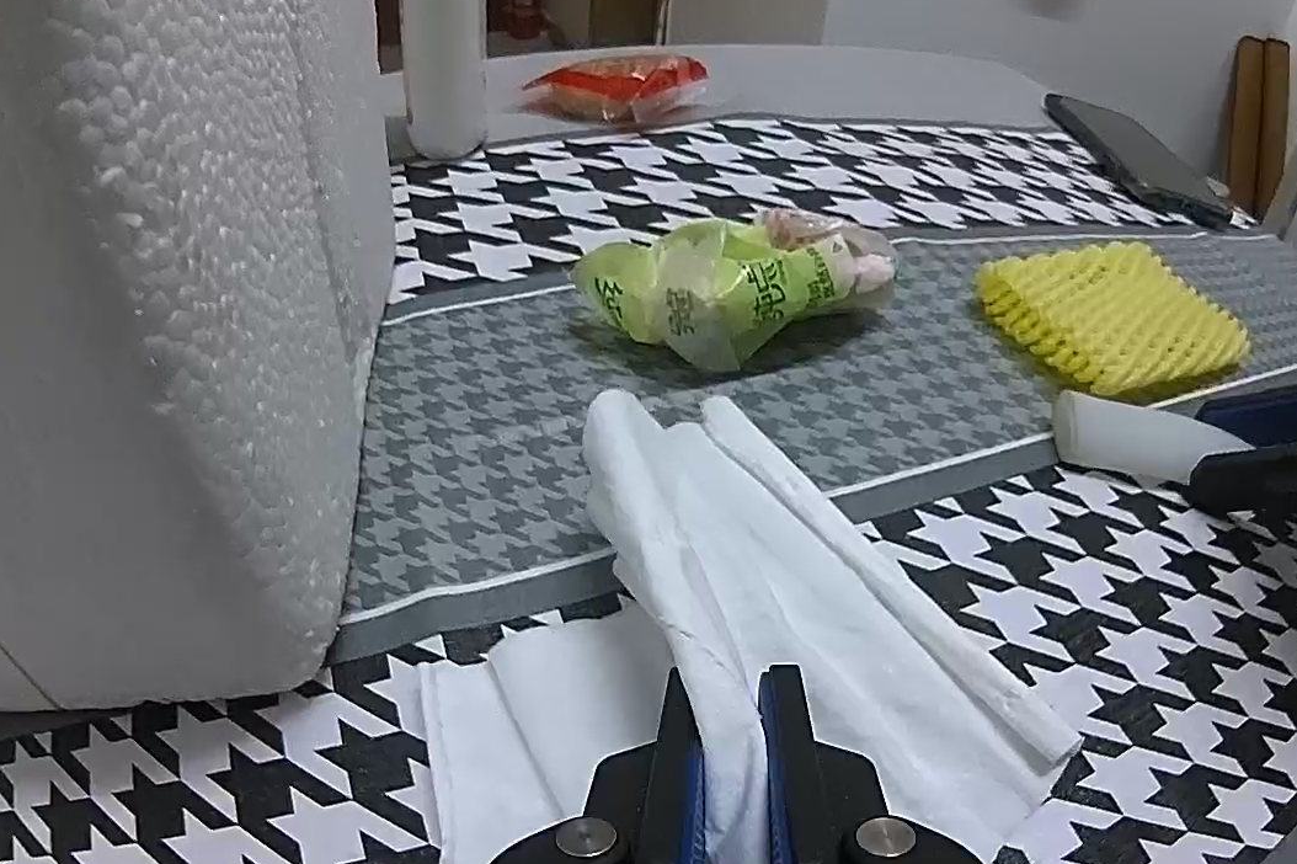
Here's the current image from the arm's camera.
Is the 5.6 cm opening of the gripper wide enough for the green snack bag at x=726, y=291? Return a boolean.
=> True
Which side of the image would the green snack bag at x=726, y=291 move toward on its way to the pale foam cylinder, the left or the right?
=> Right
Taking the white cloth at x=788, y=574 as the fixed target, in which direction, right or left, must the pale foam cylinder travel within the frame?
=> Left
